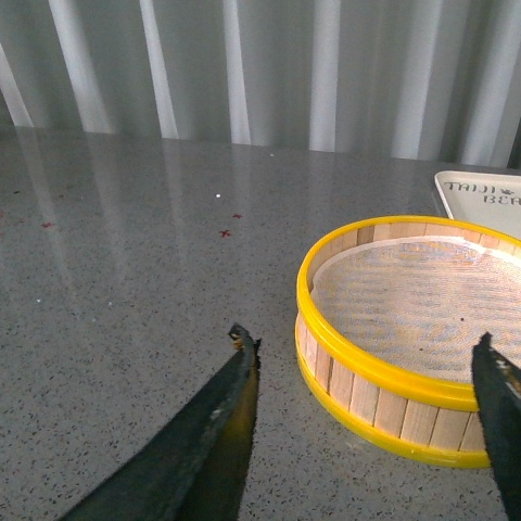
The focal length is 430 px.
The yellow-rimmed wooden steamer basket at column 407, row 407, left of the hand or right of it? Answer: right
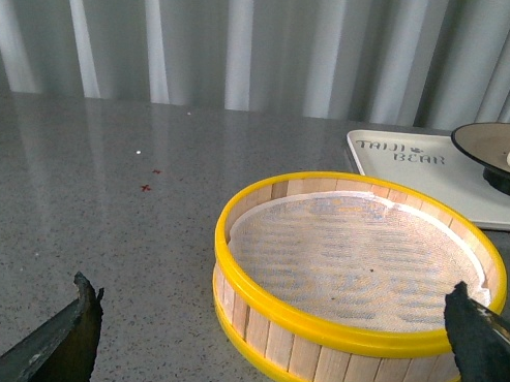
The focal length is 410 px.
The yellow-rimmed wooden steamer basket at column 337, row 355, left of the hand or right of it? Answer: right
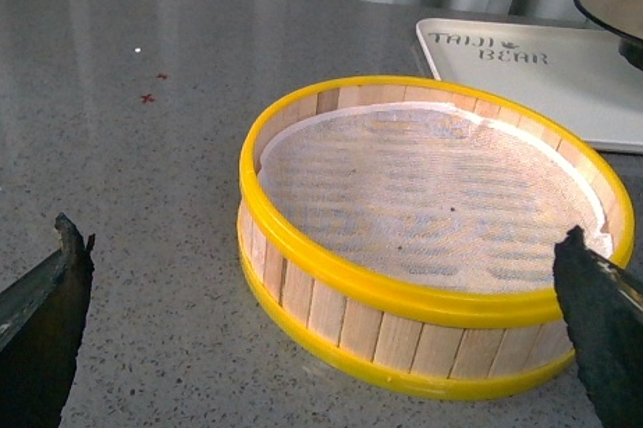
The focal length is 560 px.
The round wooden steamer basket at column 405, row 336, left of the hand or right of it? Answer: right
